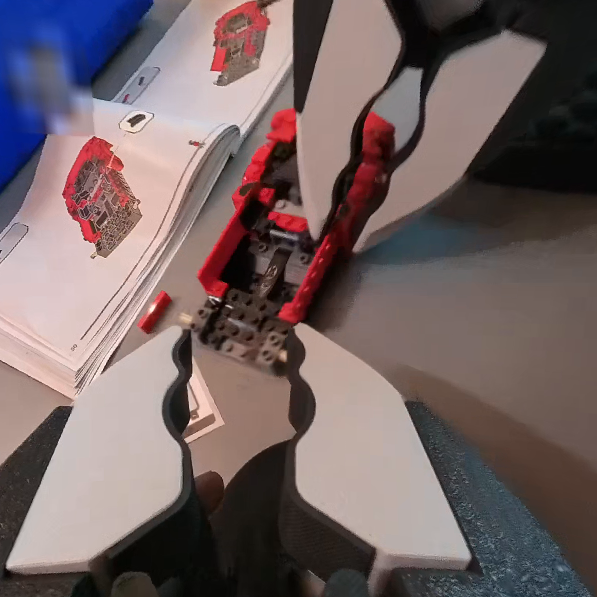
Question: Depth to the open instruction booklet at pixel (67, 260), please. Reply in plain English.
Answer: I'd say 25.0cm.

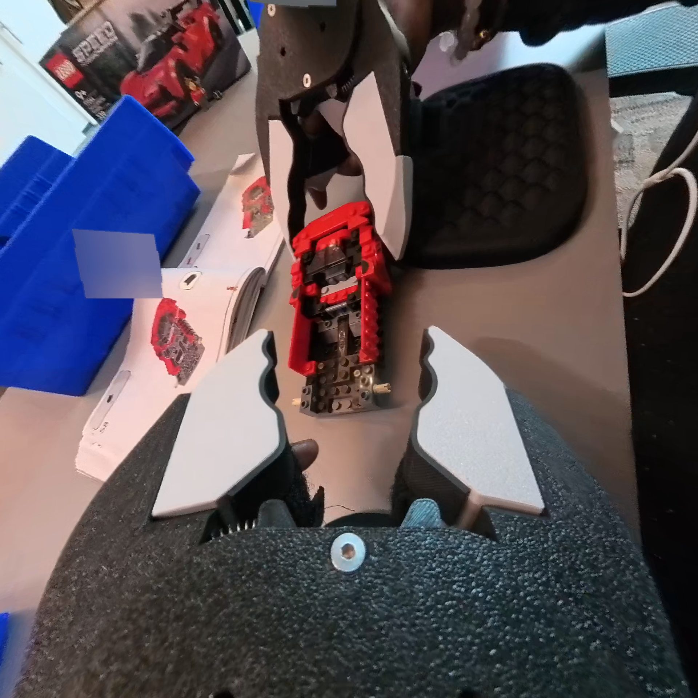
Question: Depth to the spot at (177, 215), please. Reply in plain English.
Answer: I'd say 33.8cm.

